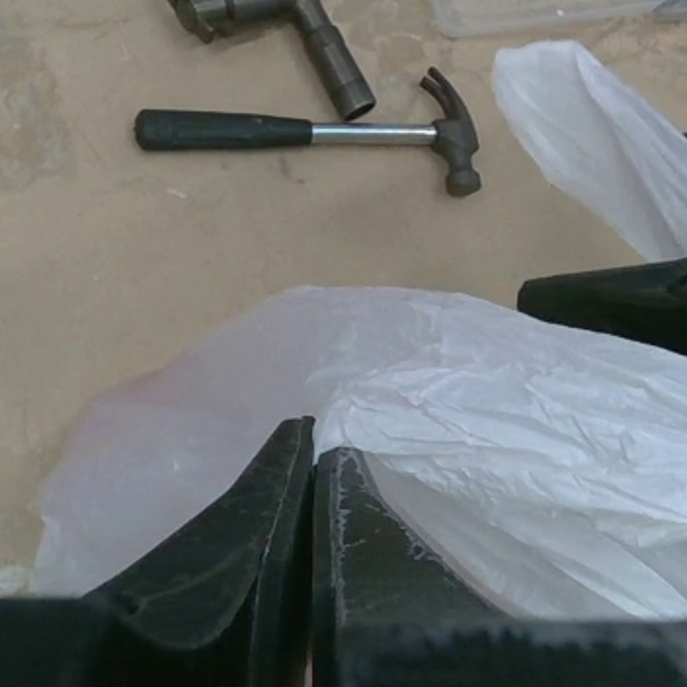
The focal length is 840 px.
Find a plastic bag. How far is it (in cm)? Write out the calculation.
Location: (609, 151)
Endpoints: (576, 196), (654, 108)
Size in the image = √((654 − 576)² + (196 − 108)²) = 118 px
Actual size ≈ 3.7 cm
Distance = focal length × actual size ÷ size in the image = 840 × 3.7 ÷ 118 = 26.3 cm
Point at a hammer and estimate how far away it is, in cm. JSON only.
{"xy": [174, 131], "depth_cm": 37.7}
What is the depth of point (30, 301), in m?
0.353
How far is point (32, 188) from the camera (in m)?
0.363
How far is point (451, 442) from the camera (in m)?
0.155
